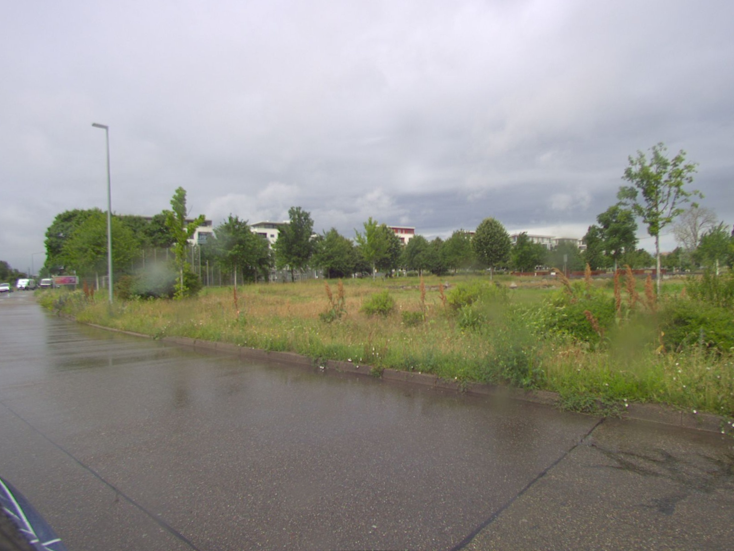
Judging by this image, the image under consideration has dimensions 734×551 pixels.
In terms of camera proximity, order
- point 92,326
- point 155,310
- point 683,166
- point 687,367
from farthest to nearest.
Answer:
point 155,310 > point 92,326 > point 683,166 > point 687,367

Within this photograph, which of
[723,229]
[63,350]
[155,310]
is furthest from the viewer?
[723,229]

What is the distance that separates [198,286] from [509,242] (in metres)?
38.0

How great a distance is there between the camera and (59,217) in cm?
8004

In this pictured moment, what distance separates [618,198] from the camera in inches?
681

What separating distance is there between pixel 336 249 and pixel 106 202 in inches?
2345

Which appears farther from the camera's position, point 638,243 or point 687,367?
point 638,243

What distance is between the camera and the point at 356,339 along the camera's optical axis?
9.15 metres

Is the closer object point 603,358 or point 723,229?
point 603,358

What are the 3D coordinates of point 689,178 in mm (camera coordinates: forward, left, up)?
(16225, -11584, 3388)

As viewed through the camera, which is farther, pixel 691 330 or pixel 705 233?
pixel 705 233

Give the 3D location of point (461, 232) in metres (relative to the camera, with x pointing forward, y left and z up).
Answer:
(68.95, -14.31, 6.39)

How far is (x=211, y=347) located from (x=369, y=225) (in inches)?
1456

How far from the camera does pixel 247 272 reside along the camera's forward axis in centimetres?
7442

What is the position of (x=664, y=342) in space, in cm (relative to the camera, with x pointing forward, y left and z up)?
(665, -438, -96)

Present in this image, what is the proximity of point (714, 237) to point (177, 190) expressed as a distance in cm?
6011

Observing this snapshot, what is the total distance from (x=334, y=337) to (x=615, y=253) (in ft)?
93.8

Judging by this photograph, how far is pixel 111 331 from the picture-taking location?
1544 centimetres

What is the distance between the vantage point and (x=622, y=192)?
1727 centimetres

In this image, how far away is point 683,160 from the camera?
52.0 feet

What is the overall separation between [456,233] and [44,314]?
52.4m

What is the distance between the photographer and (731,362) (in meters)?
5.76

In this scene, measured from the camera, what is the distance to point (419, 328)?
1001 centimetres
